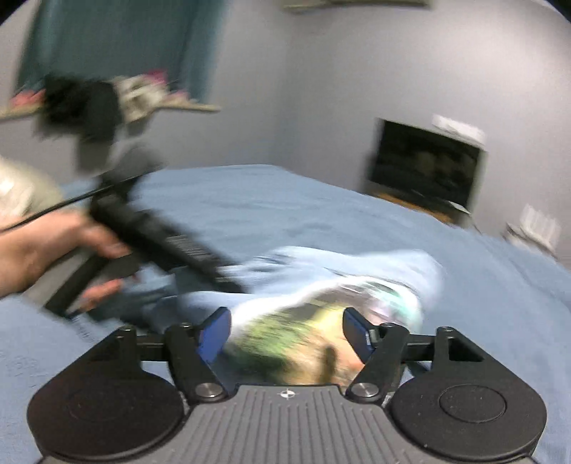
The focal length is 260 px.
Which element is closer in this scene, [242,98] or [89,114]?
[89,114]

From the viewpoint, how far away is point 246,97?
1.984 meters

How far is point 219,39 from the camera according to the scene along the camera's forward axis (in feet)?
5.158

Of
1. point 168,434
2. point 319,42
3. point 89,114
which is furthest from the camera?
point 319,42

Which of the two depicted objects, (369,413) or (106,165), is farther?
(106,165)

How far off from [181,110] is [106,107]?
571 mm

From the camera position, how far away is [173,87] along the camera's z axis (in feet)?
5.539

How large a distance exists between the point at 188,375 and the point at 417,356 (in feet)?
0.248

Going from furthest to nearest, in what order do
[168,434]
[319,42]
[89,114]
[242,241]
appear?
1. [319,42]
2. [89,114]
3. [242,241]
4. [168,434]

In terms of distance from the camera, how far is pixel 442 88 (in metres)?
1.430

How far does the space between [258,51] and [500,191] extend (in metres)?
2.178

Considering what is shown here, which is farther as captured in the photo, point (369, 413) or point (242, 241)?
point (242, 241)

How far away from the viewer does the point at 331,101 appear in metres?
1.979

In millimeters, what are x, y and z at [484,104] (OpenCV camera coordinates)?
(1345, -992, 1274)

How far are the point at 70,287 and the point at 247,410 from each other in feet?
0.752

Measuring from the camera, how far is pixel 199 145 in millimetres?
1886

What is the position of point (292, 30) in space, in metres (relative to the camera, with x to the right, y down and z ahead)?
(0.041, -2.061, 1.934)

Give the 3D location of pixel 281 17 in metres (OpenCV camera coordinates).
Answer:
(-0.055, -2.124, 1.796)

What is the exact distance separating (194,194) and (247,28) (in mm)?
1967

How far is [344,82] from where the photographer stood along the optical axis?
1877mm

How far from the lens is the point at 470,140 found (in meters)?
1.417

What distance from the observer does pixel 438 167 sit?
1.471m

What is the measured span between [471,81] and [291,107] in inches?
61.97
